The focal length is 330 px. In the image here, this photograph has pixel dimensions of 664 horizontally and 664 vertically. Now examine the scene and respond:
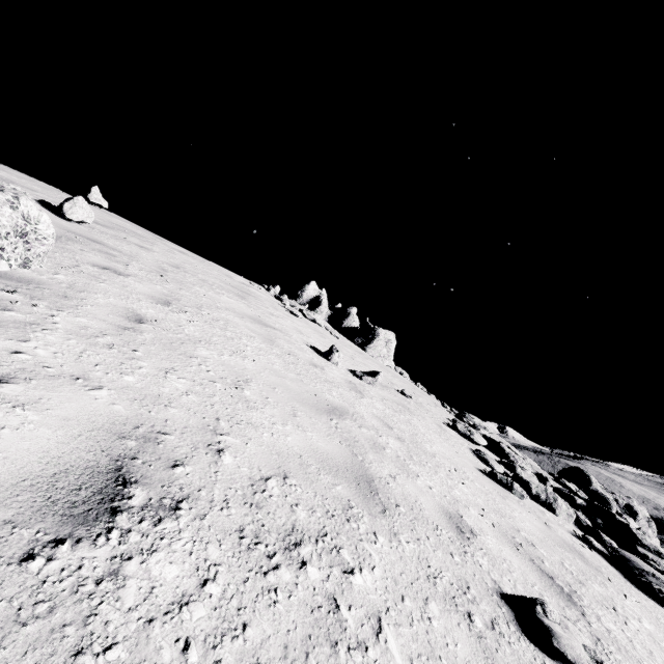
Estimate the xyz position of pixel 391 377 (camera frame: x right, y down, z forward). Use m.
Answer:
(2.66, 2.01, 14.80)

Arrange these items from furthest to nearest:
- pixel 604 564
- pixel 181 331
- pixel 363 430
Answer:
1. pixel 604 564
2. pixel 363 430
3. pixel 181 331

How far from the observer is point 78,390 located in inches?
85.7

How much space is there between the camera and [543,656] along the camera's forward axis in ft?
6.95

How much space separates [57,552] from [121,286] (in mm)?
4528

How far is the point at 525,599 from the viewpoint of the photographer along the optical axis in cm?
253

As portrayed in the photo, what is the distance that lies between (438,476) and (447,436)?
3.87 m

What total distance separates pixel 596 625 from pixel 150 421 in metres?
4.17

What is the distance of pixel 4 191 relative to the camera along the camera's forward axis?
3.35 metres

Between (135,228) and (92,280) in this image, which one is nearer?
(92,280)

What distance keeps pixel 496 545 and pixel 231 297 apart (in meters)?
8.28

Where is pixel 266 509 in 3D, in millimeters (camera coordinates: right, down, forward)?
(-397, 1072, 2000)

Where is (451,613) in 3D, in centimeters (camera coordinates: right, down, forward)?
(73, 171, 202)

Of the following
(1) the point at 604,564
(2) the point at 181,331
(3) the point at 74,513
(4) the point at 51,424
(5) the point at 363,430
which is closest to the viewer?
(3) the point at 74,513

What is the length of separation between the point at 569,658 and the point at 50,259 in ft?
21.1

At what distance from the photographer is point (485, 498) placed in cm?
491

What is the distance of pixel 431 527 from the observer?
118 inches

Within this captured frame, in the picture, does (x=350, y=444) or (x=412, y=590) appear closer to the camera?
(x=412, y=590)

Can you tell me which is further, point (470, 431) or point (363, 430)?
point (470, 431)

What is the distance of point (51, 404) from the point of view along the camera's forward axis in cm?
192

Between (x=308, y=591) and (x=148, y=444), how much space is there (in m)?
1.23

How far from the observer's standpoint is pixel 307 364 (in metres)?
6.81

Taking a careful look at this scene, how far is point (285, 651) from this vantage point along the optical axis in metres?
1.29
